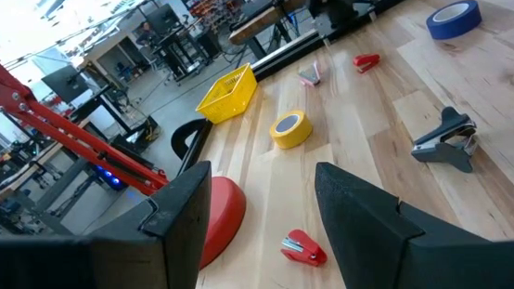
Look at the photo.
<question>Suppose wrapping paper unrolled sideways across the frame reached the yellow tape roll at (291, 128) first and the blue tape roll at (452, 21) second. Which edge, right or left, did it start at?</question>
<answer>left</answer>
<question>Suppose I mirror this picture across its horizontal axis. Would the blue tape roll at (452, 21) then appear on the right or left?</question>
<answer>right</answer>
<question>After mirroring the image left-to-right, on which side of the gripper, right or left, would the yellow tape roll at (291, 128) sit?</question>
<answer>left</answer>
